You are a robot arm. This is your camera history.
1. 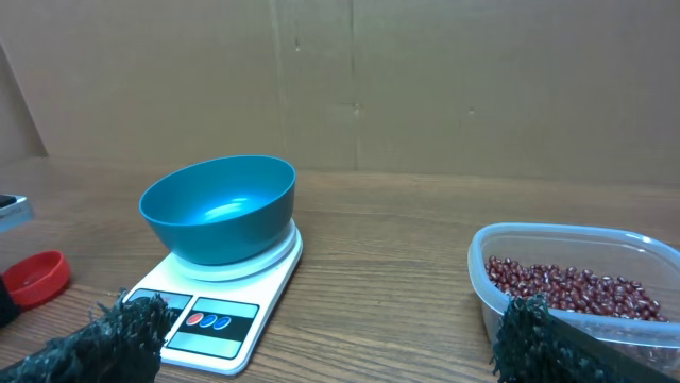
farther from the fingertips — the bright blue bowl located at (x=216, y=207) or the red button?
The bright blue bowl
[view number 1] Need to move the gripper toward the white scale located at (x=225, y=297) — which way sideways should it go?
Left
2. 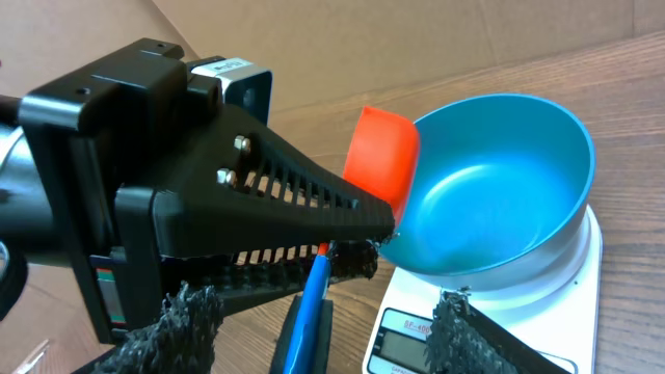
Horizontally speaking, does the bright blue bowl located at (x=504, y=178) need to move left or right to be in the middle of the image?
Left
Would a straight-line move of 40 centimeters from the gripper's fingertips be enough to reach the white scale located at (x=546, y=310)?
Yes
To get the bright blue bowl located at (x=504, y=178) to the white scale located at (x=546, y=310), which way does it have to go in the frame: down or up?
Down
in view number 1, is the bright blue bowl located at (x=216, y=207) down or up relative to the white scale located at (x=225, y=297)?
Up
